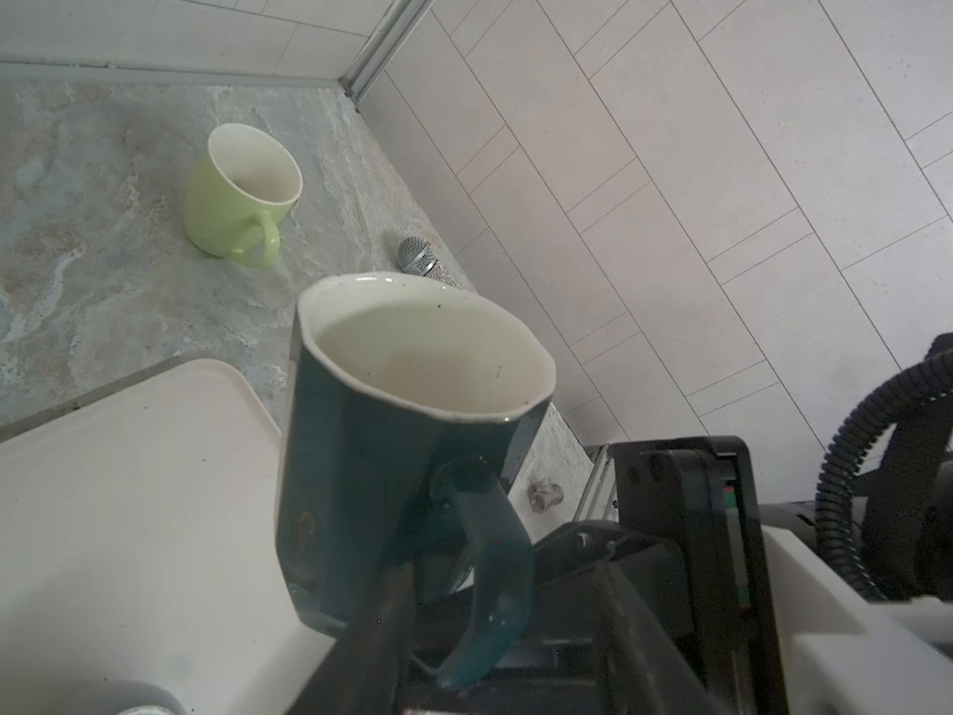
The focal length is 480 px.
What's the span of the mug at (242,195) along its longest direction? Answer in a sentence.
It's about 11.9 cm long.
